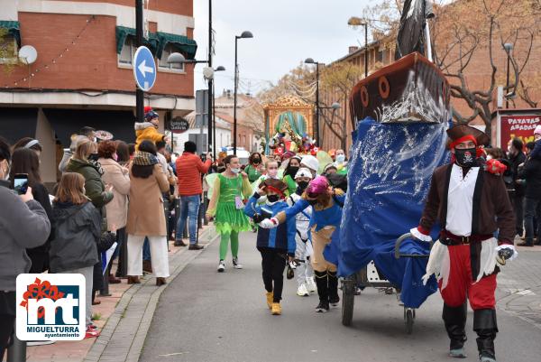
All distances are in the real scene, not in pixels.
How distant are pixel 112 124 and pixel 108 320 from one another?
22531 mm

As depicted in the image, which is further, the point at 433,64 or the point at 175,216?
the point at 175,216

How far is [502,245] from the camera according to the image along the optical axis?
783 cm

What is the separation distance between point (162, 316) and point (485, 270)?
13.0 feet

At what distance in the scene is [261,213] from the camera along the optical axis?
10.8 metres

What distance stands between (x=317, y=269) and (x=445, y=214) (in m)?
2.94

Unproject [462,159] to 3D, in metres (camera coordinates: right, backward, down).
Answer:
(1.56, -8.05, -0.18)

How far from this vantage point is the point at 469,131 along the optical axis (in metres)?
8.13

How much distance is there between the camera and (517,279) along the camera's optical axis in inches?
544

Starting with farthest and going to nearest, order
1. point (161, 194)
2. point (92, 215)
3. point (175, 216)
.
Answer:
point (175, 216)
point (161, 194)
point (92, 215)

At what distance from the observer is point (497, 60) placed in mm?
62281

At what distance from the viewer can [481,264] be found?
795 centimetres

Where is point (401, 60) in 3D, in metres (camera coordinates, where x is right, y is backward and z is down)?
(1.16, -8.76, -1.06)

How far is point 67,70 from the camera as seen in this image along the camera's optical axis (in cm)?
3009

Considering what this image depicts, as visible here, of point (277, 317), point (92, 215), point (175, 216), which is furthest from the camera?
point (175, 216)

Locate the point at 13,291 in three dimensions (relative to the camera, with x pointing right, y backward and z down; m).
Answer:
(-1.40, -5.38, 0.60)

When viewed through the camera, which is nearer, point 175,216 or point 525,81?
point 175,216

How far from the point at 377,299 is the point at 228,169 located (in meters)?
4.65

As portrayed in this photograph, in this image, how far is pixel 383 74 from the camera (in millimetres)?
9031

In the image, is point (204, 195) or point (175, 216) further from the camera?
point (204, 195)

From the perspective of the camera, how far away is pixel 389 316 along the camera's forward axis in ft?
34.6

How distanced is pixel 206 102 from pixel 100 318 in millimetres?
19784

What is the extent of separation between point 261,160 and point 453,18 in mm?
22448
